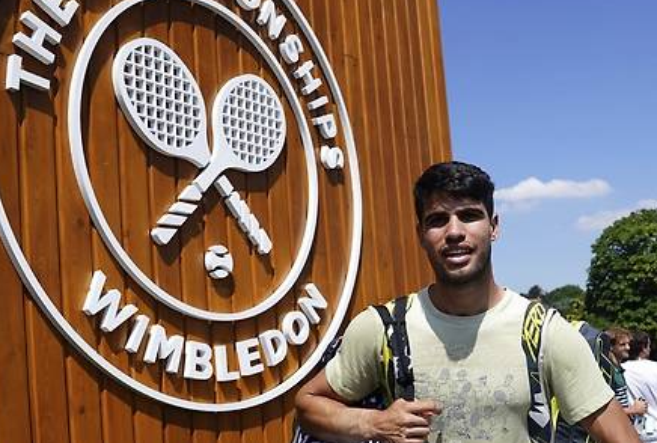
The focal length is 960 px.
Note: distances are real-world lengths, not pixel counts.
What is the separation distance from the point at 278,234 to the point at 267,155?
0.36 m

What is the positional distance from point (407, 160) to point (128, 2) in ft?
7.10

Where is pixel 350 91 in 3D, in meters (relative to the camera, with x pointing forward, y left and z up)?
(5.07, -0.12, 0.69)

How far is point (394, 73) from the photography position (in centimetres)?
550

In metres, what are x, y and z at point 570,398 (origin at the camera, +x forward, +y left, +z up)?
(2.18, -0.55, -0.40)

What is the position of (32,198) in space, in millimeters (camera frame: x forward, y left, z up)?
(3348, 1041, 82)

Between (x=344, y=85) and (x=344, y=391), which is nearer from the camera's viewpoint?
(x=344, y=391)

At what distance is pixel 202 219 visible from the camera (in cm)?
400

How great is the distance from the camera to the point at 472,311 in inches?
89.5

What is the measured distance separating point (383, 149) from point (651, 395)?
3.25 metres

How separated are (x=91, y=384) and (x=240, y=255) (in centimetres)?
97

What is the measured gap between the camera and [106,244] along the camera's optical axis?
140 inches

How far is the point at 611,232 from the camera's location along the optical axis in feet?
132

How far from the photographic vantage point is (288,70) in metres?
4.65

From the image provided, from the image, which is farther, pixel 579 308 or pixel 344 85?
pixel 579 308

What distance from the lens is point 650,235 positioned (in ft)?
127

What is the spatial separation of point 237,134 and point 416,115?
1.74 metres

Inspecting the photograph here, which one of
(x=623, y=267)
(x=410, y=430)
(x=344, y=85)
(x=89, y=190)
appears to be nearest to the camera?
(x=410, y=430)

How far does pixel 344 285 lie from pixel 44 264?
5.83 feet

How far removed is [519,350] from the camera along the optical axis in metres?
2.20

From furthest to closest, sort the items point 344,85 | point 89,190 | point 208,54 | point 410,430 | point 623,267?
point 623,267, point 344,85, point 208,54, point 89,190, point 410,430

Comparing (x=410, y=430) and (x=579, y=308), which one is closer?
(x=410, y=430)

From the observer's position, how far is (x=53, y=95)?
349cm
